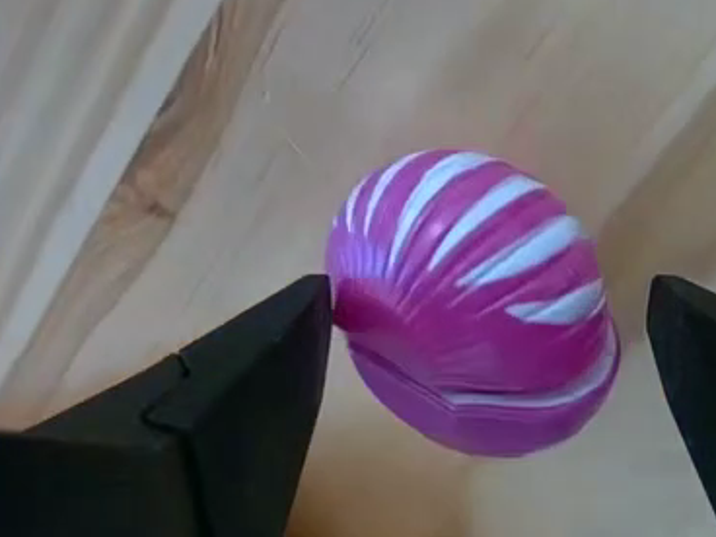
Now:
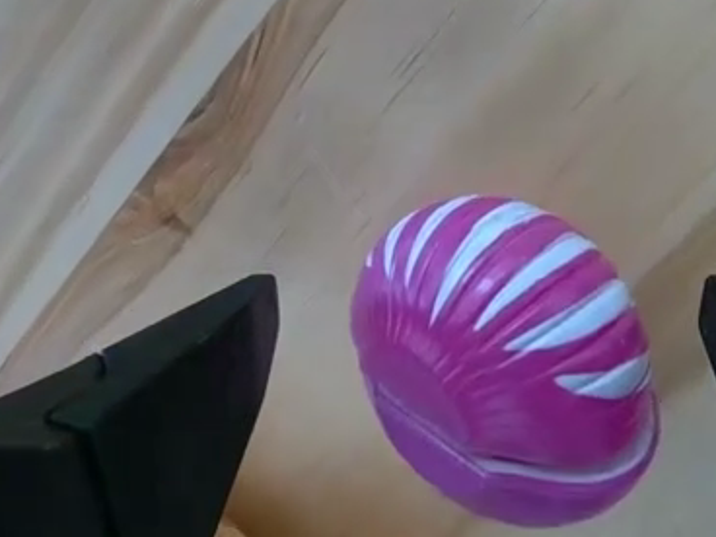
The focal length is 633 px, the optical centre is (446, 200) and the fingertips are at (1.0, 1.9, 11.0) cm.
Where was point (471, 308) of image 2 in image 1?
[424, 252]
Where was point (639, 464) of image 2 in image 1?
[604, 382]
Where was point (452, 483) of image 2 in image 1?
[424, 420]
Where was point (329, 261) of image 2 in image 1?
[308, 228]
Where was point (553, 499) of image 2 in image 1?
[522, 424]
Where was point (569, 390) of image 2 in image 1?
[519, 318]
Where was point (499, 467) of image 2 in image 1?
[466, 399]
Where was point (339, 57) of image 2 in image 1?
[295, 35]
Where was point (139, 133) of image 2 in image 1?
[115, 129]
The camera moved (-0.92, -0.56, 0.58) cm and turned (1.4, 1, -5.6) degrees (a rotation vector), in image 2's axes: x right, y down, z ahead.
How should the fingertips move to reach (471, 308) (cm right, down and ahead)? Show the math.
Match in image 1: (424, 252)
Lens distortion: small
Corrected for the turn = (424, 252) rotated by (-1.4, -1, 5.6) degrees = (407, 265)
Parallax in x = 407 - 471 = -64 px
Pixels from centre = 407 - 446 = -39 px
Depth = (focal length * move right - pixels from centre * move ahead) / parallax = (633 * (-0.92) - (-39) * 0.58) / (-64) = (-582.36 - (-22.62)) / (-64) = -559.74 / (-64) = 8.7 cm
Right of the camera = (x - centre x) * depth / focal length = (471 - 446) * 8.7 / 633 = 0.3 cm
Down from the camera = (y - centre y) * depth / focal length = (308 - 200) * 8.7 / 633 = 1.5 cm
From the fingertips = (right, down, depth) - fingertips = (0.3, 1.5, 8.7) - (1.0, 1.9, 11.0) = (-0.7, -0.4, -2.3) cm
Between the fingers? maybe
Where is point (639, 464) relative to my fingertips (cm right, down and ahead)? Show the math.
Match in image 1: (604, 382)
Lens distortion: small
Corrected for the turn = (604, 382) rotated by (-1.4, -1, 5.6) degrees = (574, 412)
Parallax in x = 574 - 639 = -65 px
Pixels from centre = 574 - 446 = 128 px
Depth = (focal length * move right - pixels from centre * move ahead) / parallax = (633 * (-0.92) - 128 * 0.58) / (-65) = (-582.36 - 74.24) / (-65) = -656.6 / (-65) = 10.1 cm
Right of the camera = (x - centre x) * depth / focal length = (639 - 446) * 10.1 / 633 = 3.1 cm
Down from the camera = (y - centre y) * depth / focal length = (464 - 200) * 10.1 / 633 = 4.2 cm
From the fingertips = (right, down, depth) - fingertips = (3.1, 4.2, 10.1) - (1.0, 1.9, 11.0) = (2.1, 2.3, -0.9) cm
Between the fingers? no
